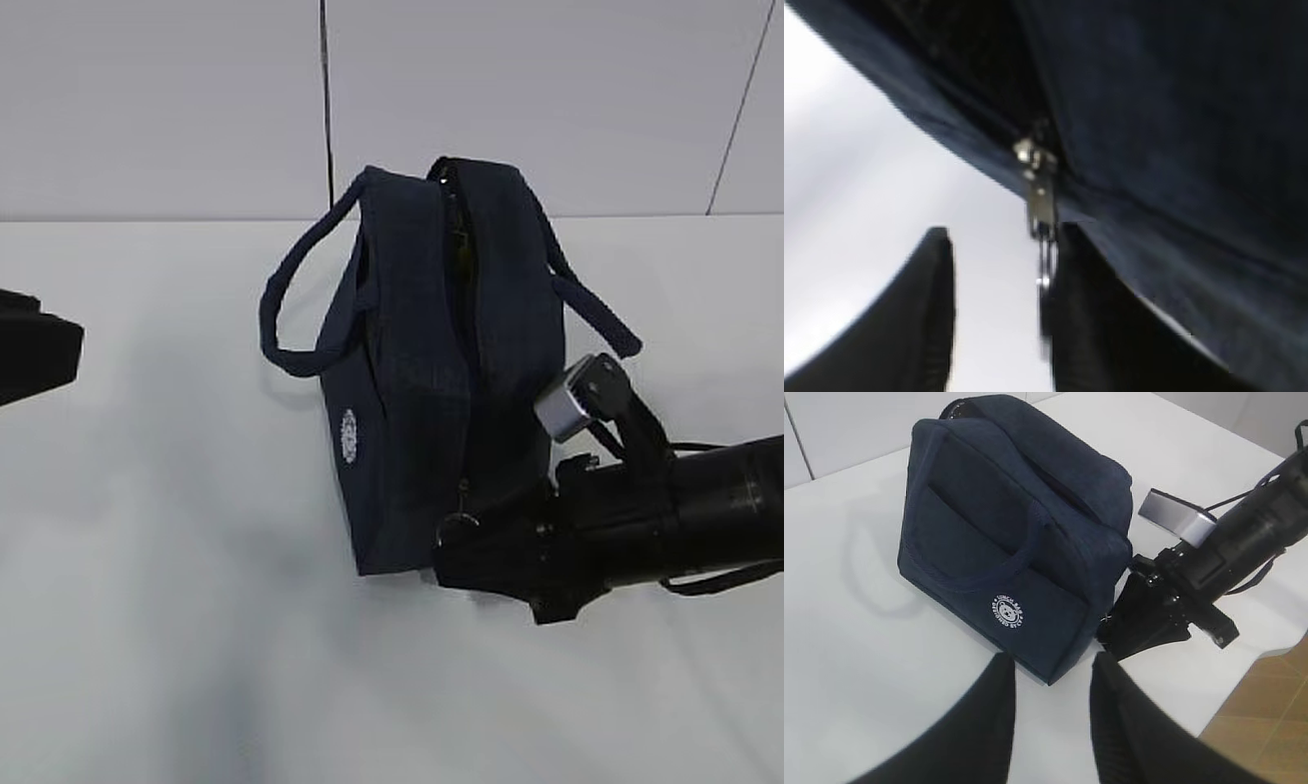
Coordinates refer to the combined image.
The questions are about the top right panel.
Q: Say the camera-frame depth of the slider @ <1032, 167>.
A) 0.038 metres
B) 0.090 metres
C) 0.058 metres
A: B) 0.090 metres
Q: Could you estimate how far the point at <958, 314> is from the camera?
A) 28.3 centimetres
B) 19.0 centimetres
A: B) 19.0 centimetres
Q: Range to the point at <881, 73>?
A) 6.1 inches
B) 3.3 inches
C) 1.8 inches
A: B) 3.3 inches
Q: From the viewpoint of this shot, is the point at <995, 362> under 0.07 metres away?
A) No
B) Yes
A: A) No
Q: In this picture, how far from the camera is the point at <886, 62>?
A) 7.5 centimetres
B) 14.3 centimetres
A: A) 7.5 centimetres
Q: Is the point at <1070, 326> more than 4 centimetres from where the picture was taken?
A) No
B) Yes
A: B) Yes
